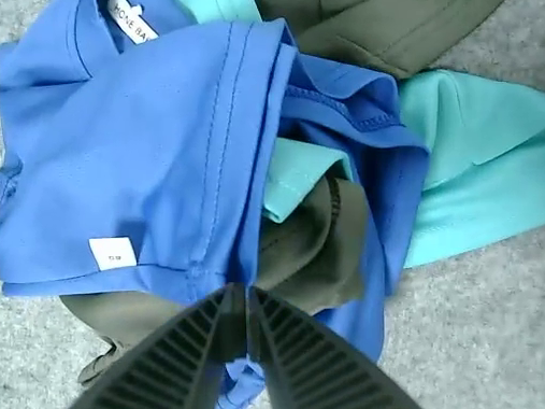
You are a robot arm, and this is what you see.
**Is the blue shirt @ x=134, y=138 at less than 10 centimetres from the camera?**
no

**Is the teal shirt @ x=489, y=159 less than 30 centimetres from the camera?**
yes

**Which one's further back, point x=319, y=198 or the dark green shirt @ x=382, y=2?**
the dark green shirt @ x=382, y=2

**how about point x=258, y=339, is it farther than 7 centimetres from the camera**
yes

**Tell me if point x=496, y=334 is nearer to the camera than 10 centimetres.**
no

**What is the depth value of point x=134, y=376? No need to be exact. Say it as you would aloud.**
nine centimetres

**What's the length of the vector from point x=258, y=339 to the dark green shirt @ x=382, y=2? No need to be exact. Say it as you would aloud.**
seventeen centimetres

**I'd like the distance from the camera to point x=237, y=0. No need to be exact. Say it as you would aloud.**
twenty-three centimetres

